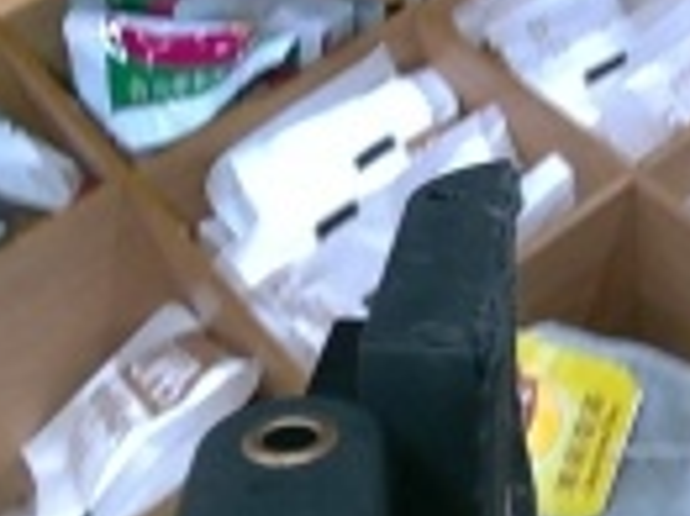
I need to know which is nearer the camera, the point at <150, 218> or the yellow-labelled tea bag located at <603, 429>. Looks like the yellow-labelled tea bag located at <603, 429>.
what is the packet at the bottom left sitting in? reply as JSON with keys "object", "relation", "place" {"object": "white packet with brown print", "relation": "in", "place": "compartment of a wooden divided box"}
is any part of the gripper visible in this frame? Yes, a dark gripper part is in the foreground.
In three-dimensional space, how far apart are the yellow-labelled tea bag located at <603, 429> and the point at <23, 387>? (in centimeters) I get 12.1 cm.
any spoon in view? No, there's no spoon in view.
